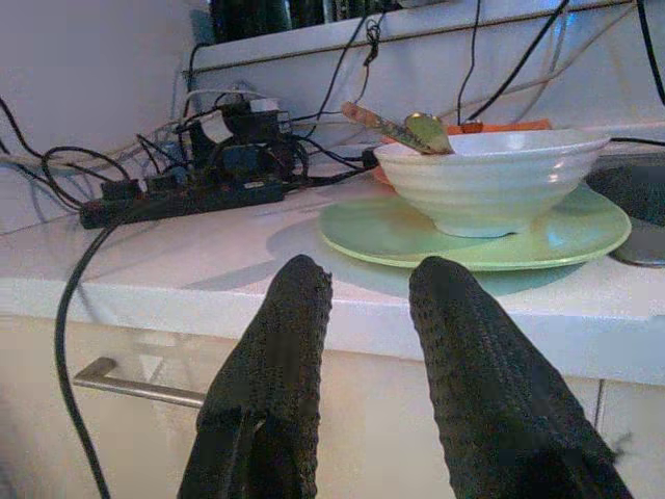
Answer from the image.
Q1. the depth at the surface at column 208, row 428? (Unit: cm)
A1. 6.1

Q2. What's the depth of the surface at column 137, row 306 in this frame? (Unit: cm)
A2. 31.0

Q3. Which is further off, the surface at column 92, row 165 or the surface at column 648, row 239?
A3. surface at column 92, row 165

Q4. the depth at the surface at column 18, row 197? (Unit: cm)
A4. 53.0

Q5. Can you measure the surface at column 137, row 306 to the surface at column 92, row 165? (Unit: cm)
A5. 40.3

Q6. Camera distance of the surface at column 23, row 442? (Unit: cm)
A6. 47.9

